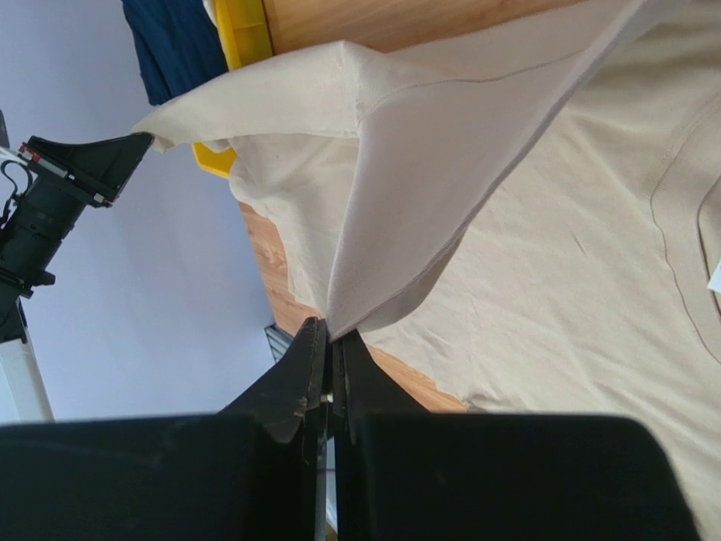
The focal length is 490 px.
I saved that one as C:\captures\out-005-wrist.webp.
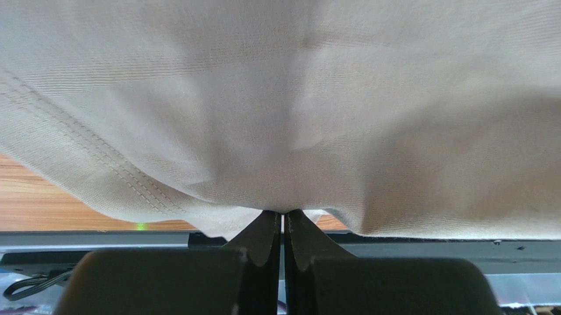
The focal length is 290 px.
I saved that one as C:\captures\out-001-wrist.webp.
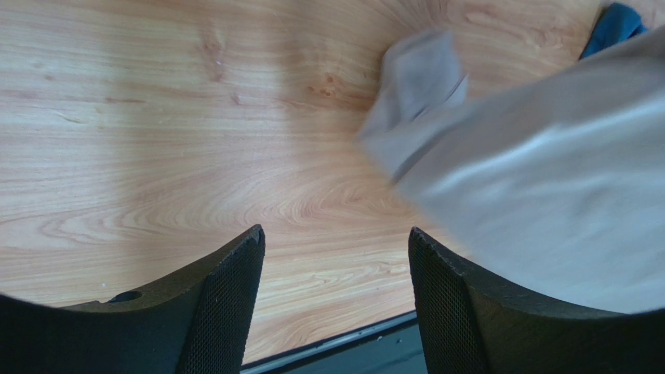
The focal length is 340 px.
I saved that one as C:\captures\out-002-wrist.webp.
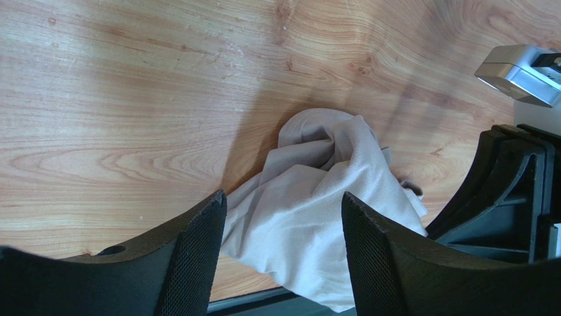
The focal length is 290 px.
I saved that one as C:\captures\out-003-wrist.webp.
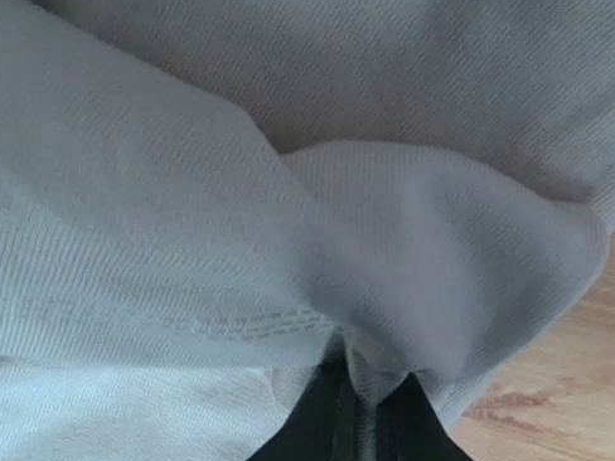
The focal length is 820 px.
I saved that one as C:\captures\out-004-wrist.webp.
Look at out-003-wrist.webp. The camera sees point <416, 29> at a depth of 0.26 metres.
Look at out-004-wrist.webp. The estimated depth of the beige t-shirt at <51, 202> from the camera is 0.10 metres.
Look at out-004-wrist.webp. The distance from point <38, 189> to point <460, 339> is 0.06 metres.
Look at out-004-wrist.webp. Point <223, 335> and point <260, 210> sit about 0.02 metres from each other.
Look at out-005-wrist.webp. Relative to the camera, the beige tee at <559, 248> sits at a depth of 0.35 metres.
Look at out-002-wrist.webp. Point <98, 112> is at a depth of 0.20 metres.
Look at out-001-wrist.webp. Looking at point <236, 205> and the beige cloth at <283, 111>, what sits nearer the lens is the beige cloth at <283, 111>.
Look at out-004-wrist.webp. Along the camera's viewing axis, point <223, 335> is 0.11 metres out.
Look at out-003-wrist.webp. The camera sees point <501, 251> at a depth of 0.21 metres.
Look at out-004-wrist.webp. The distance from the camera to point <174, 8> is 0.11 metres.
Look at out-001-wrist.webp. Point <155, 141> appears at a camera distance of 0.10 metres.
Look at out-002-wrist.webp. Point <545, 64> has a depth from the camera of 0.42 metres.
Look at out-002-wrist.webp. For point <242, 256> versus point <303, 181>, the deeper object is point <303, 181>.
